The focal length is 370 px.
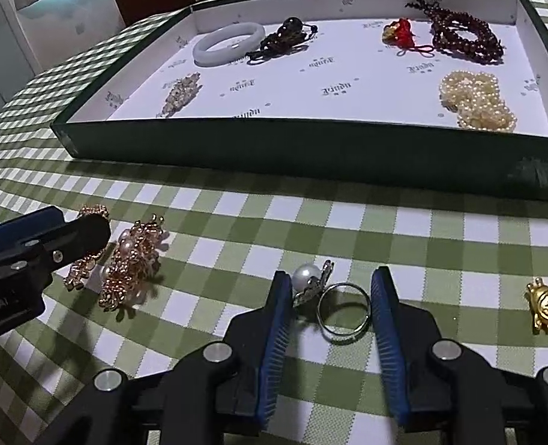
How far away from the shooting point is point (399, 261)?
13.5cm

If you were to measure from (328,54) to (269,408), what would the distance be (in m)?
0.25

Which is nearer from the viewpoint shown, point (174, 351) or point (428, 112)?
point (174, 351)

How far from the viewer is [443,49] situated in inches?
8.71

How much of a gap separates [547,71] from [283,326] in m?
0.20

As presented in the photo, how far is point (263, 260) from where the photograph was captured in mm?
153

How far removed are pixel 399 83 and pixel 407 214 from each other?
4.11 inches

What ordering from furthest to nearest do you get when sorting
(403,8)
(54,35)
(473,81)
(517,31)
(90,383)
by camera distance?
(54,35), (403,8), (517,31), (473,81), (90,383)

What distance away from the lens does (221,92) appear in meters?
0.26

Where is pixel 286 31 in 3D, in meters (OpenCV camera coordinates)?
(0.007, -0.158, 0.277)

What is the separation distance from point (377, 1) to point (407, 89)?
130 mm

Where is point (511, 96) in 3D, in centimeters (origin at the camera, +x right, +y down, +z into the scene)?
(13.7, -7.3, 17.3)

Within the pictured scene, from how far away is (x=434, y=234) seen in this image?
0.451 ft

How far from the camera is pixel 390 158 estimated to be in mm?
144

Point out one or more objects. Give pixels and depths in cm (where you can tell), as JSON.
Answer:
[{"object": "silver pearl ring", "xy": [335, 302]}, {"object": "green tray", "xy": [317, 153], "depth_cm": 15.9}]

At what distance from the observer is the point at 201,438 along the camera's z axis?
0.194ft

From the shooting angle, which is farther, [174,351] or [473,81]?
[473,81]

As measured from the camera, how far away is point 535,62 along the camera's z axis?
17.5cm
